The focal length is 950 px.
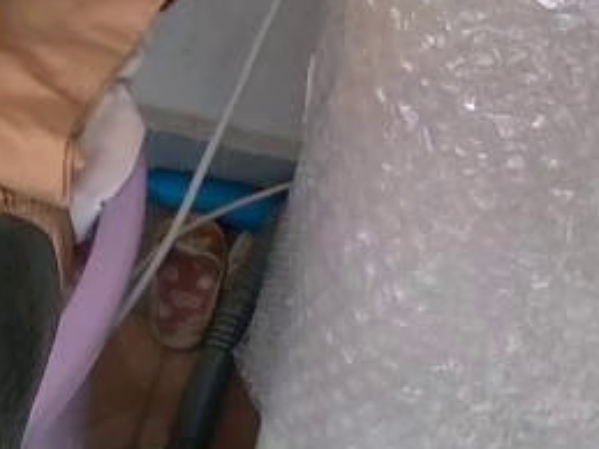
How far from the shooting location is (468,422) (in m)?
0.31

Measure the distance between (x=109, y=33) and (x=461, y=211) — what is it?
14.7 cm

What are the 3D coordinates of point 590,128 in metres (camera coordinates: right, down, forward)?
(0.075, -0.025, 0.240)

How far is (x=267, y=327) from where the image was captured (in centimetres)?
37.4

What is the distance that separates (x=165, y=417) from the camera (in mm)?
874

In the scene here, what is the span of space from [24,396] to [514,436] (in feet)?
0.78

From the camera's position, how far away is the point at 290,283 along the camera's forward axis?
13.58 inches

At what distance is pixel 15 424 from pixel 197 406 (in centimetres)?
79.7

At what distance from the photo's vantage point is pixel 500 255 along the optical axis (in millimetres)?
270

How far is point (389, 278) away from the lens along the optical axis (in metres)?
0.29

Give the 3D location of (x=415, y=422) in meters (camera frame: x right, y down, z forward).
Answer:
(0.039, 0.067, 0.318)

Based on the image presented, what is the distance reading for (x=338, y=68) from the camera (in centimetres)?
27.8

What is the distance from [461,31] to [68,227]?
14.3 centimetres

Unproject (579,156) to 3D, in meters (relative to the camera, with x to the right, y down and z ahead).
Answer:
(0.073, -0.018, 0.246)

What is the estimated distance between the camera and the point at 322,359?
331mm

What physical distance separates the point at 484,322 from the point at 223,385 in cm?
63.0

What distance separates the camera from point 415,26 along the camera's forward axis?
245 millimetres

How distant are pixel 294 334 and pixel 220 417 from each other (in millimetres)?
554
